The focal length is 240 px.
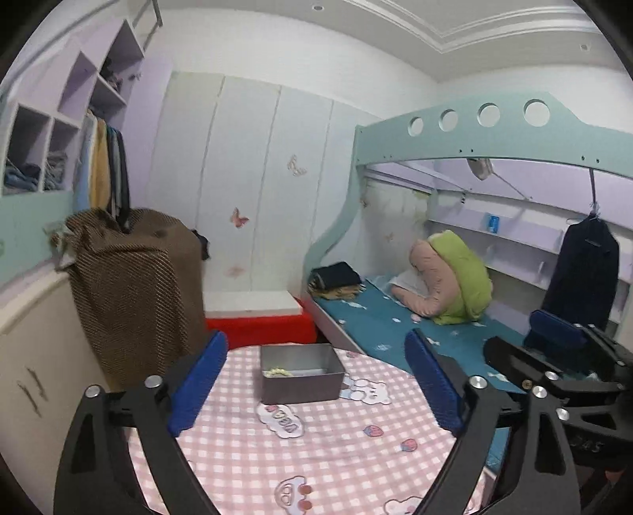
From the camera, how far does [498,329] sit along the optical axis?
4.470 ft

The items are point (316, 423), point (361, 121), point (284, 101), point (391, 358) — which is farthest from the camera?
point (361, 121)

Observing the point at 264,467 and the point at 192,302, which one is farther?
the point at 192,302

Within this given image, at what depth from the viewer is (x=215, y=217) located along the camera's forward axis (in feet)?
4.839

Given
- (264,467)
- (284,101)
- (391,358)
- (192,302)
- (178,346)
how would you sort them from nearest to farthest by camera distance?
(264,467), (178,346), (192,302), (391,358), (284,101)

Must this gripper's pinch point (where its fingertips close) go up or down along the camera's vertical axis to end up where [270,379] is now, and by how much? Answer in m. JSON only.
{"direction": "down", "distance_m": 0.150}

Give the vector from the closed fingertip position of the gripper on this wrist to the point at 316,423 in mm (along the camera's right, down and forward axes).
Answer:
(-3, 228, 218)

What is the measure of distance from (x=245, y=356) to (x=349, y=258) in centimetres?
152.4

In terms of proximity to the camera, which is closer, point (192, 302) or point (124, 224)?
point (192, 302)

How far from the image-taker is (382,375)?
492 mm

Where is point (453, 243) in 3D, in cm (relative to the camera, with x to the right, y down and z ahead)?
(95.8, -15.5, 155.1)

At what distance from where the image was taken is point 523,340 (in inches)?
46.46

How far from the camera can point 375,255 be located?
80.42 inches

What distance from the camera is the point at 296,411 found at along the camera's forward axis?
1.222 feet

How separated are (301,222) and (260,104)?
35.40 inches

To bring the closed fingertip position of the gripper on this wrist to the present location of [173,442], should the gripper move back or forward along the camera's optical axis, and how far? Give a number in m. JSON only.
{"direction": "back", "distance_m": 0.084}

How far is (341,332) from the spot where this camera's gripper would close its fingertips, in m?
1.222

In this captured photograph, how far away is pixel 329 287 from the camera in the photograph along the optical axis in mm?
1613

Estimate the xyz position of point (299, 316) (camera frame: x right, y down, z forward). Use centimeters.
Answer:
(-11.8, 31.9, 151.2)

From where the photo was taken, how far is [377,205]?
1920 mm

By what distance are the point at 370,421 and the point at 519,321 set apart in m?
1.688

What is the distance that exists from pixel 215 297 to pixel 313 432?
4.455 feet

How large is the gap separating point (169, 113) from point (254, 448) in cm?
173.5

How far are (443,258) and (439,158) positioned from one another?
74.5 cm

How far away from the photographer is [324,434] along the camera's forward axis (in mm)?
325

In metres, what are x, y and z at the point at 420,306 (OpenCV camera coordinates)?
(0.682, 0.273, 1.518)
